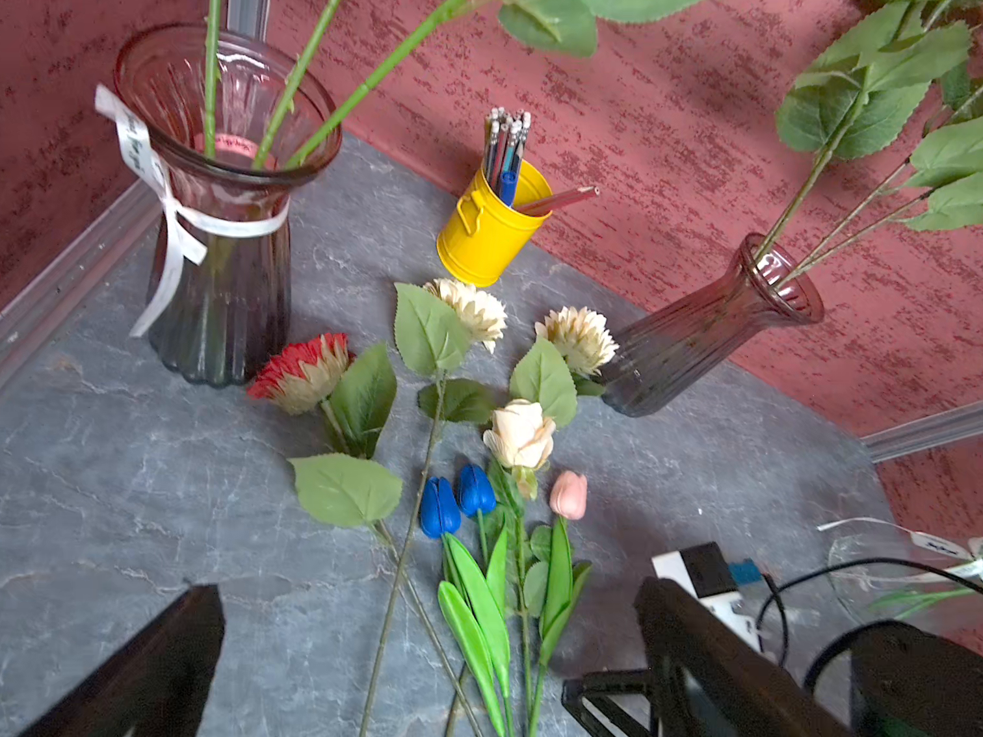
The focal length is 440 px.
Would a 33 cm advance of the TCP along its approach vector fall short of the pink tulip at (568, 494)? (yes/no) no
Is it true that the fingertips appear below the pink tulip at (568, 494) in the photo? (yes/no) yes
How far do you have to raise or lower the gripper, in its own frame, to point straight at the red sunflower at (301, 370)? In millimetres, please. down by 68 mm
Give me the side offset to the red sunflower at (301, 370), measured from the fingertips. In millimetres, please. left by 95 mm
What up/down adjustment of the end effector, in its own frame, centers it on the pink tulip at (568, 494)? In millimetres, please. down by 214 mm
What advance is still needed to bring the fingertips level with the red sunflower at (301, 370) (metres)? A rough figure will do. around 0.22 m
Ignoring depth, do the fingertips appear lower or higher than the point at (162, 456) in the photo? lower
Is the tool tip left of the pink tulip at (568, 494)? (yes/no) yes
